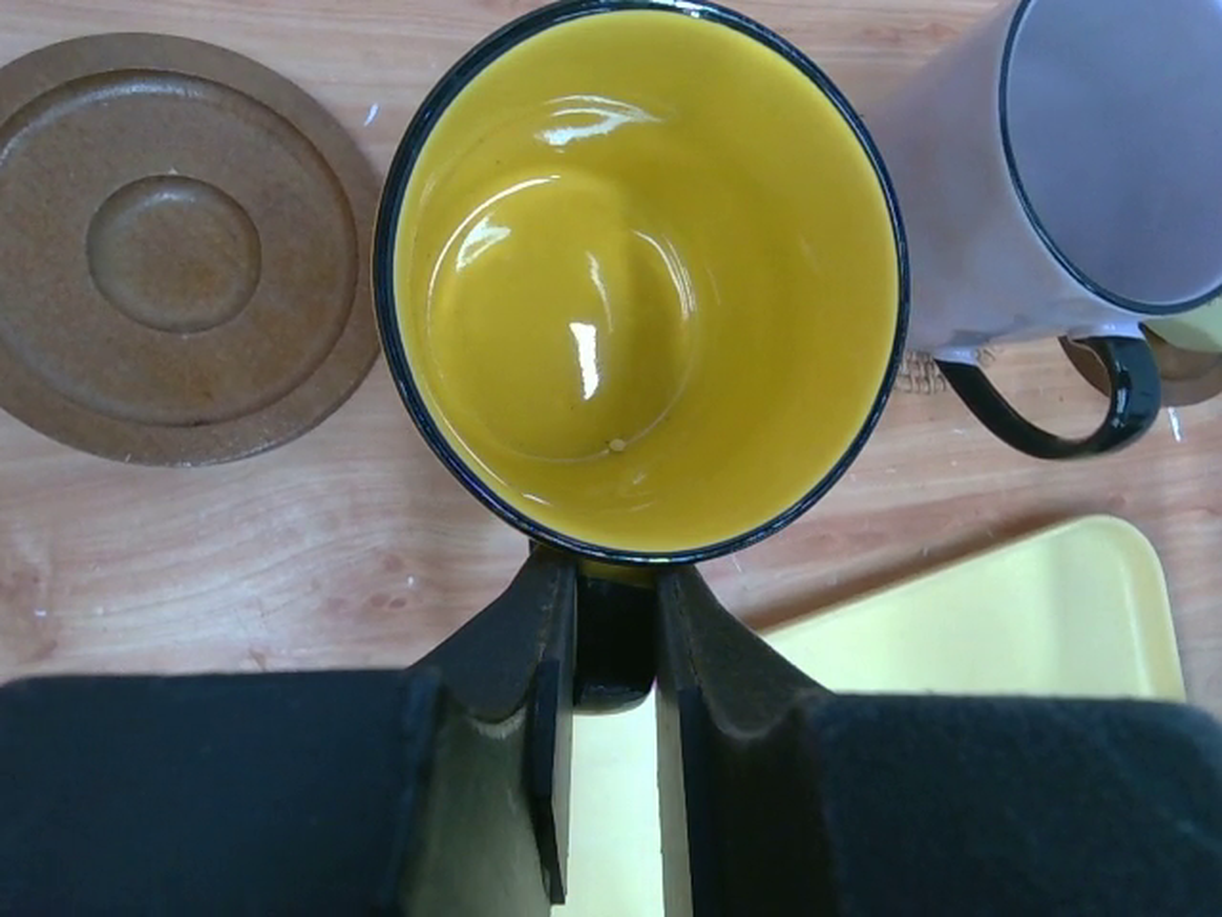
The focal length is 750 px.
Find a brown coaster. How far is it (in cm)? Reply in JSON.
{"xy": [188, 205], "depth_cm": 19.3}
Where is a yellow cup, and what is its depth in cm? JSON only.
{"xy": [642, 268], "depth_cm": 15.3}
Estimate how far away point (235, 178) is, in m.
0.19
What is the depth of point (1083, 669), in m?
0.29
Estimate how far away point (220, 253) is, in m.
0.20
